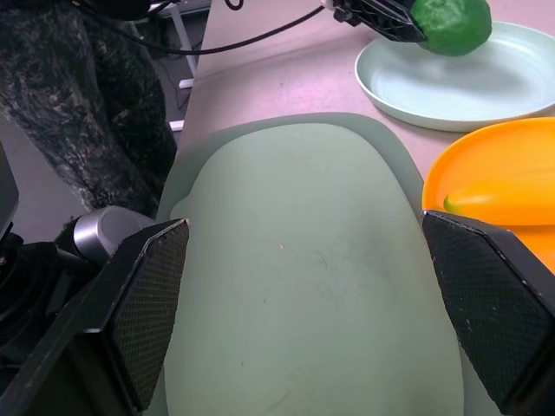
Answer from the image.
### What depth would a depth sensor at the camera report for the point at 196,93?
415 mm

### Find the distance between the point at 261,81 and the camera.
403 mm

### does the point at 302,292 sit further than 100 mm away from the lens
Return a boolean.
true

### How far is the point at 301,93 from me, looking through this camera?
374 mm

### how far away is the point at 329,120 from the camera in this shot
336 mm

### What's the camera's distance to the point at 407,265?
222 mm

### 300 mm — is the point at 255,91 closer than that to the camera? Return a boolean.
false

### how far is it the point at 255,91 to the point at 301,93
54 mm

